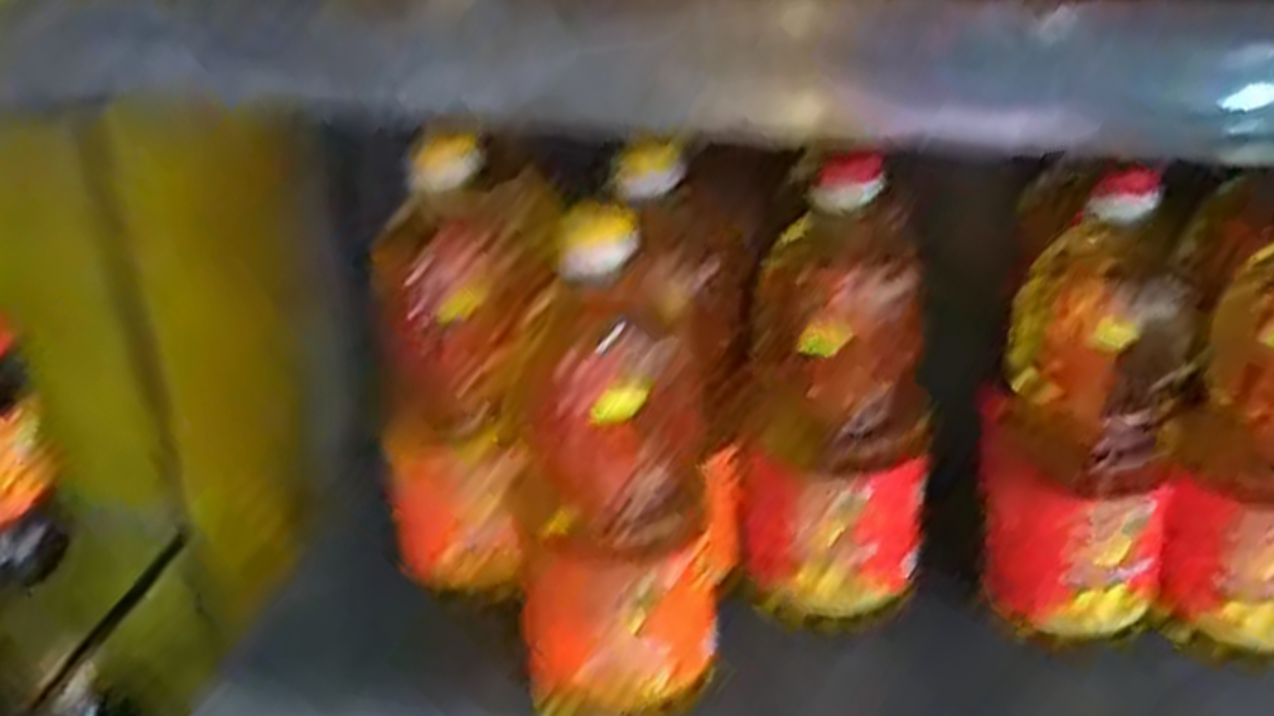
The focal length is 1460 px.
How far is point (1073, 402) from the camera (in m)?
0.790
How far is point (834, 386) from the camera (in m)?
0.801
